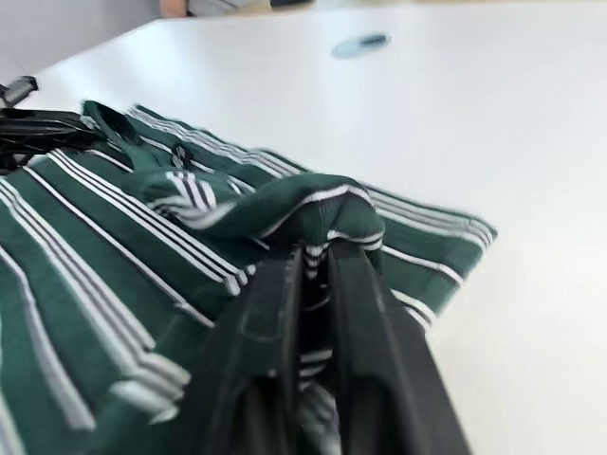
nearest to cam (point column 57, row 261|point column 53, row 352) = point column 53, row 352
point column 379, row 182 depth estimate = 156 mm
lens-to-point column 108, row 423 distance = 94 mm
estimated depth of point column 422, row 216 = 129 mm
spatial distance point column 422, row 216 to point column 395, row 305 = 76 mm
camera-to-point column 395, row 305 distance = 65 mm
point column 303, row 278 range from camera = 77 mm
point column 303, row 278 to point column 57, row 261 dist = 147 mm
